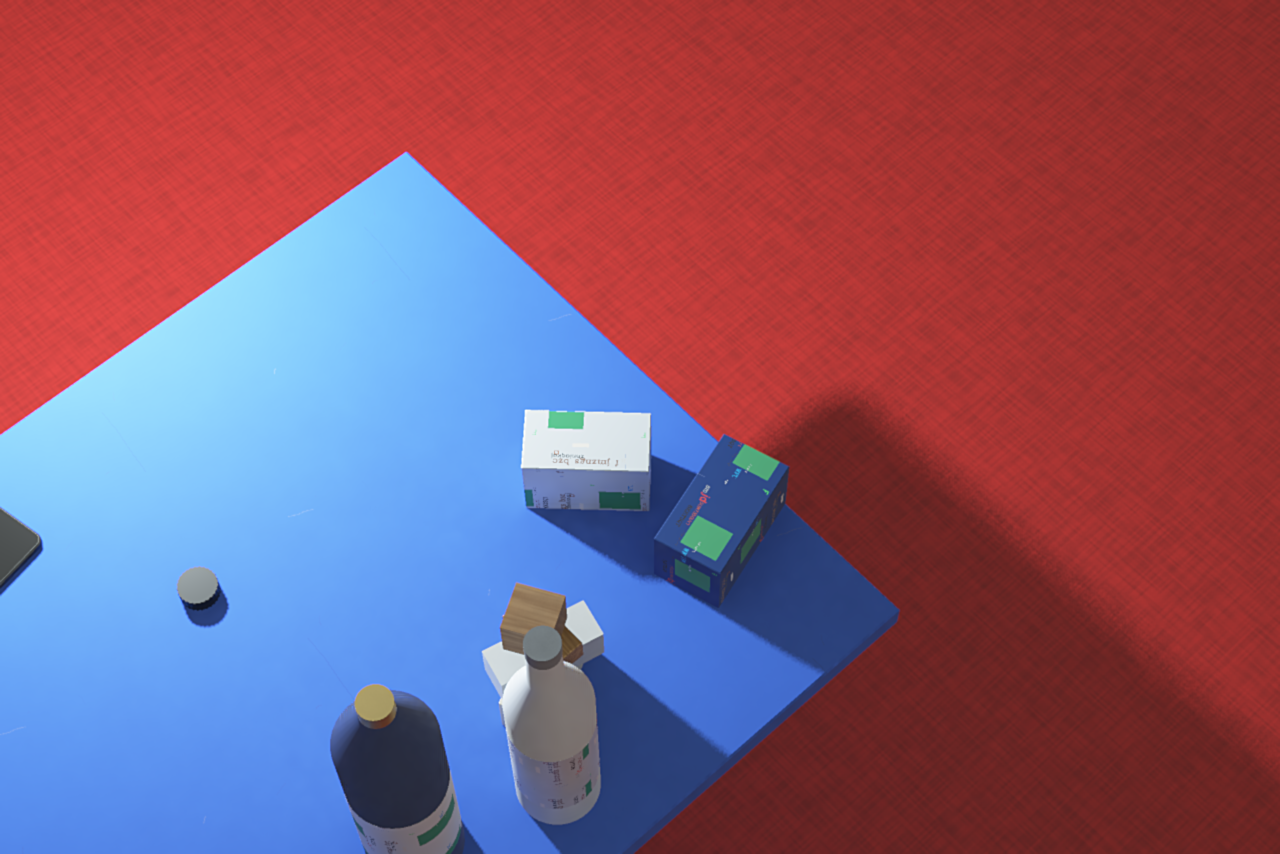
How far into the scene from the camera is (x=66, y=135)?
3054 millimetres

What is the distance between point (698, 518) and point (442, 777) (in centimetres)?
38.1

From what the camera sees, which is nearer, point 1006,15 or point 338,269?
point 338,269

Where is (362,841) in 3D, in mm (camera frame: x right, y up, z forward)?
(-235, -350, 1806)

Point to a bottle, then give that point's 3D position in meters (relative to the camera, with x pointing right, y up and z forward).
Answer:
[552,732], at (-0.070, -0.246, 1.718)

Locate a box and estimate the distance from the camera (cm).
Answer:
(720, 520), 195.5 cm

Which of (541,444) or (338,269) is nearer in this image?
(541,444)

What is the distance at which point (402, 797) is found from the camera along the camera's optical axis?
166.9 cm

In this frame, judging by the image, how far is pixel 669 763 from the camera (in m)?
1.915

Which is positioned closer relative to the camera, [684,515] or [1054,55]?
[684,515]

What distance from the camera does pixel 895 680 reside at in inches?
103.13

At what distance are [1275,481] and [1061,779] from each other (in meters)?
0.514

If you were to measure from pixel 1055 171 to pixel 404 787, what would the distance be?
1681mm

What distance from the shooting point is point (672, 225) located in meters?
2.967

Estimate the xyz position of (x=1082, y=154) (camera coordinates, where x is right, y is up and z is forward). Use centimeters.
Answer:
(62.6, 38.6, 302.3)

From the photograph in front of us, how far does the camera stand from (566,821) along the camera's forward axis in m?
1.883

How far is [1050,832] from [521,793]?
0.897 meters

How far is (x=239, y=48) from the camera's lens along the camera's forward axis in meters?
3.133

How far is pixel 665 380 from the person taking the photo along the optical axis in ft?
9.316
